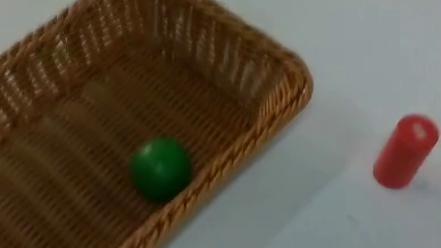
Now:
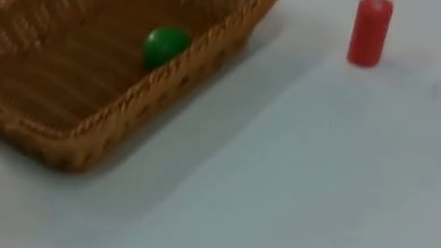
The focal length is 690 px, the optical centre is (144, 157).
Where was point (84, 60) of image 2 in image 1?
[62, 154]
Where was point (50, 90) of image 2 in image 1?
[19, 199]
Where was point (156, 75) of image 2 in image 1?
[143, 237]
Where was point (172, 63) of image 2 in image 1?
[164, 215]
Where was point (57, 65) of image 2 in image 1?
[29, 159]
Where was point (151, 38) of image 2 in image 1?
[145, 151]
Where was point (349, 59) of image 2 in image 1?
[376, 176]
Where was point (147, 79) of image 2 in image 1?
[132, 241]
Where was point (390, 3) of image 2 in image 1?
[435, 129]
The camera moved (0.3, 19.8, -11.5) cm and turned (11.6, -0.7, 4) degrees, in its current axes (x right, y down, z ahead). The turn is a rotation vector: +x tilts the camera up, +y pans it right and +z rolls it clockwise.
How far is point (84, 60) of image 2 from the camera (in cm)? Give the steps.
Match in image 1: (62, 154)
Lens distortion: small
With the camera's turn undone = (62, 154) rotated by (-11.6, 0.7, -4) degrees = (74, 301)
Disparity in y = 301 - 60 = 241 px
Pixels from centre = 301 - 157 = 144 px
Depth = (focal length * move down - pixels from centre * move ahead) / disparity = (690 * 19.8 - 144 * (-11.5)) / 241 = (13662 - (-1656)) / 241 = 15318 / 241 = 63.6 cm
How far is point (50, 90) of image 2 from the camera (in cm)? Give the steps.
Match in image 1: (19, 199)
Lens distortion: small
With the camera's turn undone = (19, 199) rotated by (-11.6, 0.7, -4) degrees = (32, 351)
Disparity in y = 351 - 90 = 261 px
Pixels from centre = 351 - 157 = 194 px
Depth = (focal length * move down - pixels from centre * move ahead) / disparity = (690 * 19.8 - 194 * (-11.5)) / 261 = (13662 - (-2231)) / 261 = 15893 / 261 = 60.9 cm
